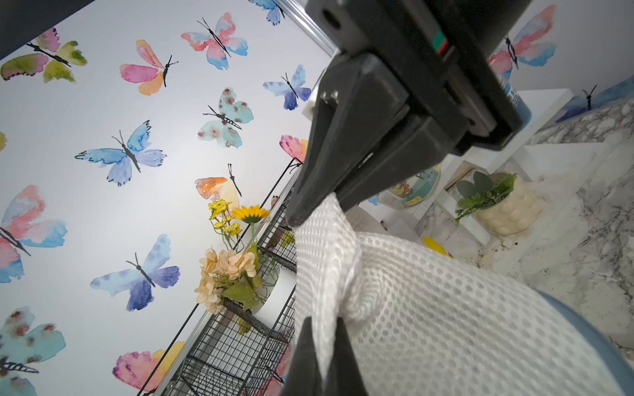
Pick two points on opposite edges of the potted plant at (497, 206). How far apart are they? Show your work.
Actual span ≈ 11.0 cm
Opposite edges: (496, 232), (500, 173)
Span in pixels = sqrt((500 - 496)^2 + (232 - 173)^2) = 59 px
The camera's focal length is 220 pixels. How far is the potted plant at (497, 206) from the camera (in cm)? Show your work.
Depth = focal length * actual span / span in pixels = 220 * 11.0 / 59 = 41.0 cm
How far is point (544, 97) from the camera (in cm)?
37.4
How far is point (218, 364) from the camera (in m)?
0.45
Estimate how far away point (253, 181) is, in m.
0.55
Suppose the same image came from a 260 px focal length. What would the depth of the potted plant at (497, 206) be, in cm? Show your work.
Depth = focal length * actual span / span in pixels = 260 * 11.0 / 59 = 48.5 cm
